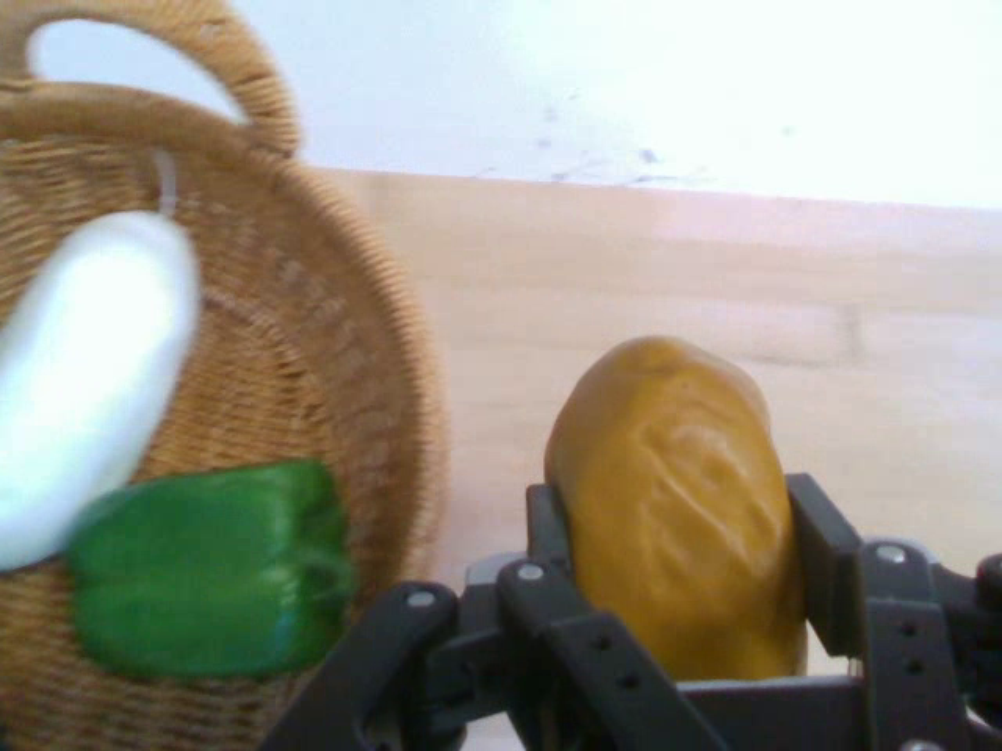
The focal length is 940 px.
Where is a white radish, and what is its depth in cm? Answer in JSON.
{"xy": [99, 335], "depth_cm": 31.5}
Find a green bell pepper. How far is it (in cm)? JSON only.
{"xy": [216, 574], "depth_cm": 28.3}
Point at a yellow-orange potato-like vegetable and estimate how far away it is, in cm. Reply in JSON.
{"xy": [663, 465], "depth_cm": 16.1}
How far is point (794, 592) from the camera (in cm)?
15.9
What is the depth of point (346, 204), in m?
0.313
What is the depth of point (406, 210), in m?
0.394
